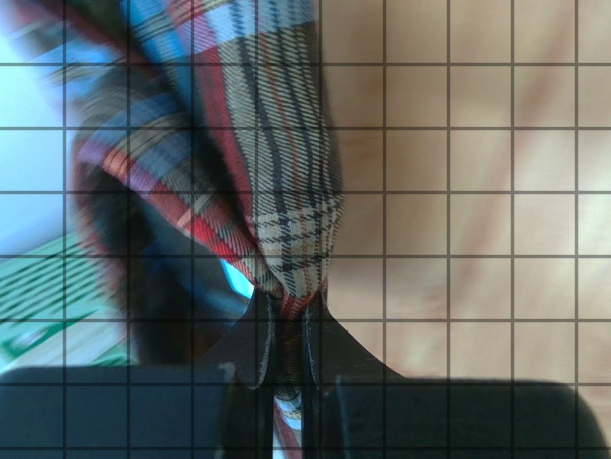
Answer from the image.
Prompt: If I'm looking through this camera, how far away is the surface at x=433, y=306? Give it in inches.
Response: 13.0 inches.

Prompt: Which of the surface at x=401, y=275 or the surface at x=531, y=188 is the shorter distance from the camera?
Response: The surface at x=531, y=188.

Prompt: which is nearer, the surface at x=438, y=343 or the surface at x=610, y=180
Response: The surface at x=610, y=180.

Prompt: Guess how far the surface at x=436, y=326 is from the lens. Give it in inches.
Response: 13.3 inches.

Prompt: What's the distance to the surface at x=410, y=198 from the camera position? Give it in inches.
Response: 11.9 inches.

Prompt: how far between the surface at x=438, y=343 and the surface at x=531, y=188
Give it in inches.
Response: 6.0 inches.

